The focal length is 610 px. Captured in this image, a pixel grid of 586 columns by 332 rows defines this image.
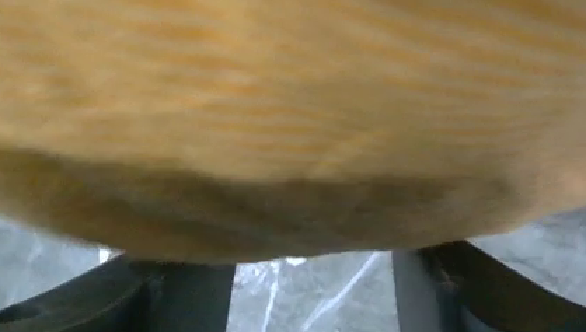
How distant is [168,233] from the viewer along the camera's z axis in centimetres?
8.9

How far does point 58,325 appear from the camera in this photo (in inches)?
2.83

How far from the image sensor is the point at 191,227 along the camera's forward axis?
8.9cm

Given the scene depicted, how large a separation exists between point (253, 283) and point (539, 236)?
128 millimetres

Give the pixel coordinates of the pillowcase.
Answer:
(296, 6)

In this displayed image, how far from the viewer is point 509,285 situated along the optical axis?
0.085 metres

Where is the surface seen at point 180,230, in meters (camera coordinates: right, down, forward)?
(-0.016, 0.009, 0.089)

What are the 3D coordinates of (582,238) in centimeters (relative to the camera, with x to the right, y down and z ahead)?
(12.5, 3.2, 25.6)

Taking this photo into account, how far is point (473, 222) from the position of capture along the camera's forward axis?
9.5cm

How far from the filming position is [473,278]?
0.089m

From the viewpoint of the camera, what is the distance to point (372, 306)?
0.274m

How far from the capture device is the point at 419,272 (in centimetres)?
10.5
